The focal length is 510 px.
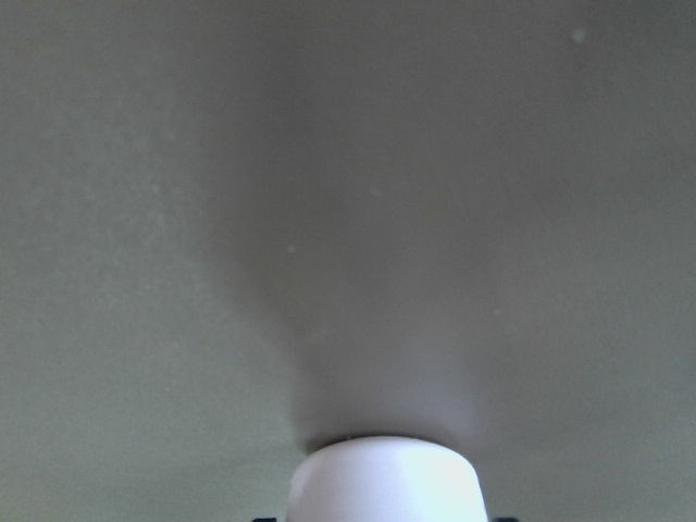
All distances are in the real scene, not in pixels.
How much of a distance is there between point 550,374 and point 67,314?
0.352 ft

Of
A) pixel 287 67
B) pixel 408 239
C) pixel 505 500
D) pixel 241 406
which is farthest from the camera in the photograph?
pixel 505 500

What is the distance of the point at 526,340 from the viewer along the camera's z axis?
108mm

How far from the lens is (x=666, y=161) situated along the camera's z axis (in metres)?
0.07

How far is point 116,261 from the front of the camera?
90mm

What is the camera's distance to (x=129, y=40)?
0.06 meters

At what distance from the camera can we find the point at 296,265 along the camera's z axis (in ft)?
0.29

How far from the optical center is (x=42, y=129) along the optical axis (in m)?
0.07

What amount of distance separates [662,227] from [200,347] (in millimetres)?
92

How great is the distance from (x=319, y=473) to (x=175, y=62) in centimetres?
10.9

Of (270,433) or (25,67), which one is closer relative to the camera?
(25,67)

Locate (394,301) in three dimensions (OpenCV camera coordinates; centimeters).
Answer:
(0.9, 0.7, 9.8)

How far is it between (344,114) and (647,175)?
4.5 centimetres

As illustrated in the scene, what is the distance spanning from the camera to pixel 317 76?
6.2 centimetres

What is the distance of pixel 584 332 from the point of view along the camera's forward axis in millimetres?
105

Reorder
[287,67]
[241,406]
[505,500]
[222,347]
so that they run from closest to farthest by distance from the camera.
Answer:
[287,67] < [222,347] < [241,406] < [505,500]

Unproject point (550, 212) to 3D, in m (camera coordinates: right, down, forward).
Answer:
(0.032, -0.008, 0.079)

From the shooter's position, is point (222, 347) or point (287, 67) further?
point (222, 347)

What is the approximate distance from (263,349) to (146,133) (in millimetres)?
58

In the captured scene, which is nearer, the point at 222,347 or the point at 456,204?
the point at 456,204

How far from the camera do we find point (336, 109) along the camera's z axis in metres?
0.07

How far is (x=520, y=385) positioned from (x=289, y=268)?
0.226 feet

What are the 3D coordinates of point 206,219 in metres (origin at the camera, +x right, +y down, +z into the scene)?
(-0.023, -0.007, 0.081)
